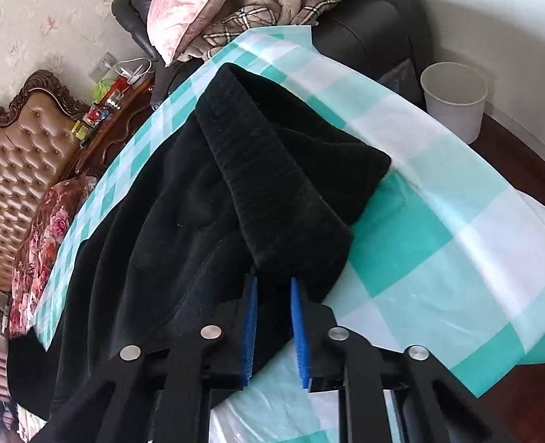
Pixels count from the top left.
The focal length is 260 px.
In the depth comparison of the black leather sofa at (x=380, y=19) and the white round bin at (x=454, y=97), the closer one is the black leather sofa.
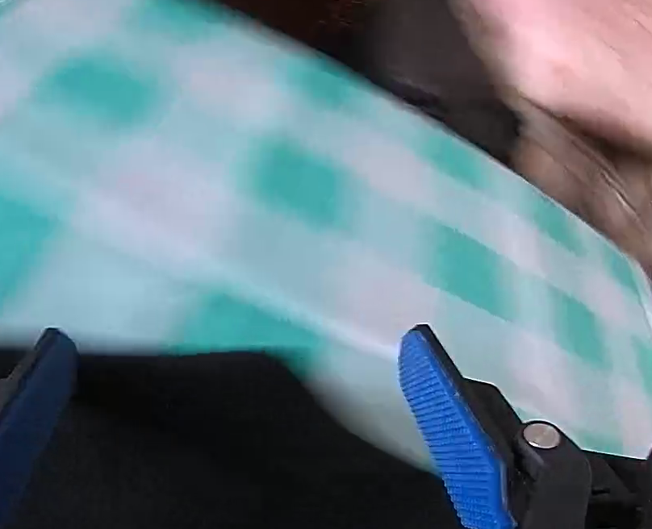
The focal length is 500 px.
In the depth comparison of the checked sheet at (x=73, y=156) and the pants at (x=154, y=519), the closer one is the pants.
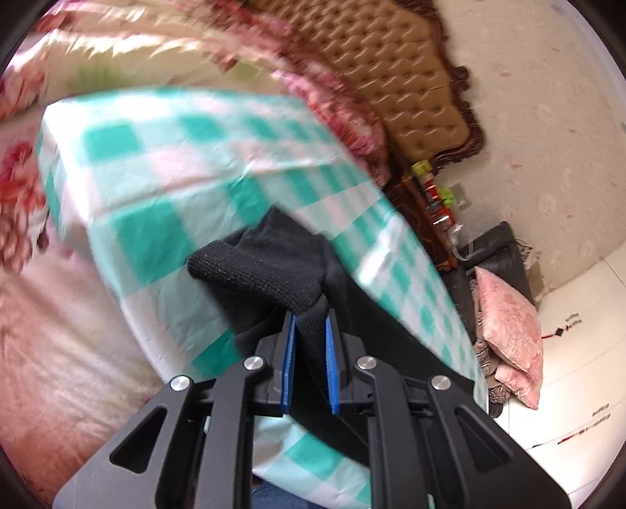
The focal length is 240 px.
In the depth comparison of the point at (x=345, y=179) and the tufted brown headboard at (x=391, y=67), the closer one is the point at (x=345, y=179).
